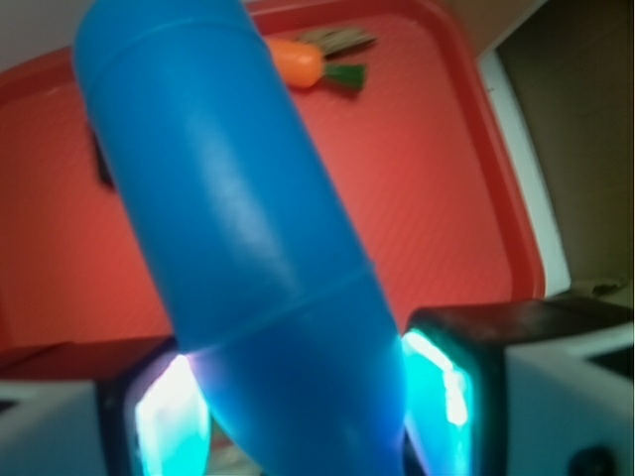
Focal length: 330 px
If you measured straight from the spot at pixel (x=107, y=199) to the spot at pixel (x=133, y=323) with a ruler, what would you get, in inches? ~3.6in
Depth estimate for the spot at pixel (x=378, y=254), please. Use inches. ~10.0in
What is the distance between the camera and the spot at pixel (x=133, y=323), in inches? ~8.9in
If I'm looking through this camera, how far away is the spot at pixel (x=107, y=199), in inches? ~9.1in
